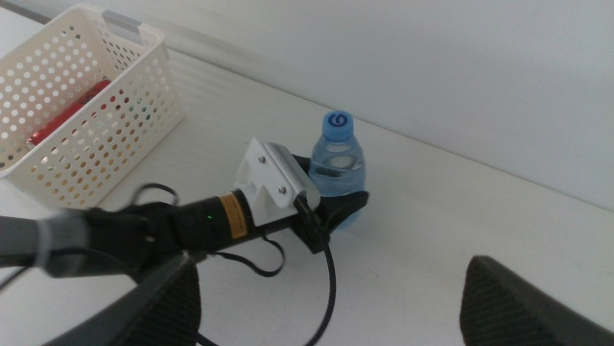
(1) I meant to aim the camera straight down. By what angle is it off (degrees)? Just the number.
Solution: 37
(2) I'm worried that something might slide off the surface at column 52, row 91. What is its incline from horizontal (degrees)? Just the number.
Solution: 87
